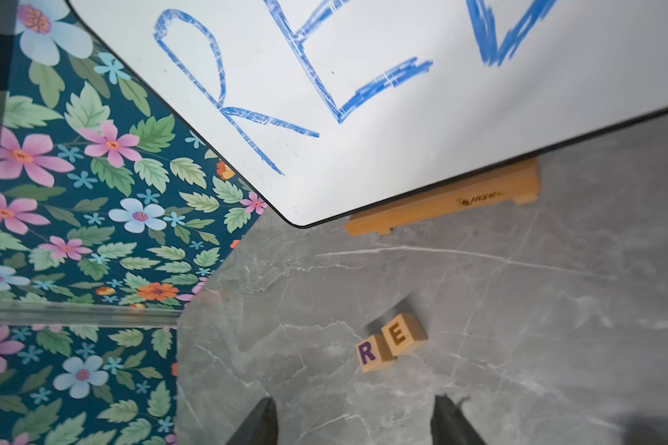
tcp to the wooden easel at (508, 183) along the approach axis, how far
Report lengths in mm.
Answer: The along-axis distance from the fingertips to the wooden easel at (508, 183) works out to 157 millimetres.
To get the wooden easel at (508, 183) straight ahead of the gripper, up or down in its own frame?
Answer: For pointing at the wooden easel at (508, 183), the required vertical shift in gripper coordinates is up.
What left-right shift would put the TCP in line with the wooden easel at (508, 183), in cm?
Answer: Taken left-right from the claw, the wooden easel at (508, 183) is located 12.3 centimetres to the right.
